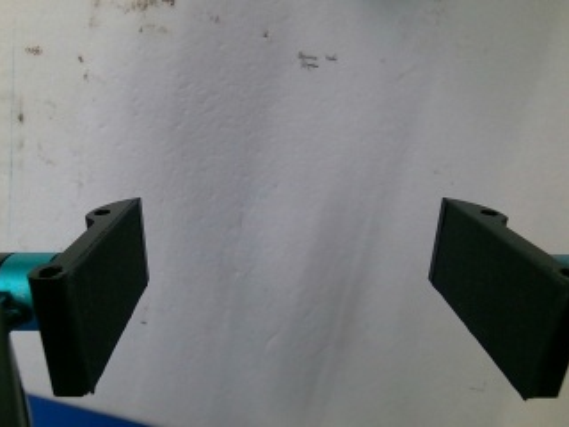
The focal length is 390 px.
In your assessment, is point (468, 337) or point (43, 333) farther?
point (468, 337)

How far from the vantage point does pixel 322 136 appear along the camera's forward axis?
0.17 meters

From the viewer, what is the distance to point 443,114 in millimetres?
164

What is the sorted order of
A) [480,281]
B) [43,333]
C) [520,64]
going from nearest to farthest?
[43,333], [480,281], [520,64]

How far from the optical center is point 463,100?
162mm

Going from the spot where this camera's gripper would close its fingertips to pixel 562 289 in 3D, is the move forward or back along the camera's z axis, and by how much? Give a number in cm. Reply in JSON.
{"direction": "back", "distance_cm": 4.5}

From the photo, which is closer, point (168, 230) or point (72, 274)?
point (72, 274)

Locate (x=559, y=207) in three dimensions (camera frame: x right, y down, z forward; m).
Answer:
(0.114, -0.003, 0.168)

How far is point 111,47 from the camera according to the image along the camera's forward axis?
0.545ft

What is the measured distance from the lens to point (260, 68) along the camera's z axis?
0.539 ft

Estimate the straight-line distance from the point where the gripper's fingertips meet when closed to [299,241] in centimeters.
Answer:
6.2

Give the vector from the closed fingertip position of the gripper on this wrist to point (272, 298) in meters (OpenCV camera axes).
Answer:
(-0.007, 0.032, 0.067)

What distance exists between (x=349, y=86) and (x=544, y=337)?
0.12 m

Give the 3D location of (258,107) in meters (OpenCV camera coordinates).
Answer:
(-0.011, -0.046, 0.167)

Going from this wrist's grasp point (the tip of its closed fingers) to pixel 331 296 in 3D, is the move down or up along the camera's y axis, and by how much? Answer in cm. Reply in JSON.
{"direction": "down", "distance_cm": 3.0}

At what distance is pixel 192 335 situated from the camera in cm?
18.7

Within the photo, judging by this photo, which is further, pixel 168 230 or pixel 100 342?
pixel 168 230

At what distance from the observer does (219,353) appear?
18.7cm

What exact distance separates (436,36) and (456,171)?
0.181ft

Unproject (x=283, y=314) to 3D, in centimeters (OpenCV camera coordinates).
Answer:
(-0.1, 4.7, 18.2)

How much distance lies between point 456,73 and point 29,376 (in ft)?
0.83

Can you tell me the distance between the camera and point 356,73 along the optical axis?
6.41 inches

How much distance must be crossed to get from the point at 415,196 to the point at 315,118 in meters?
0.05

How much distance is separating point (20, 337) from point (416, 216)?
208 mm

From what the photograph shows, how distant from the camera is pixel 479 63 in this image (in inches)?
6.29

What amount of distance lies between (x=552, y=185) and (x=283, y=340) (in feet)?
0.44

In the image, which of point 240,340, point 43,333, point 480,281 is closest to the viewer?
point 43,333
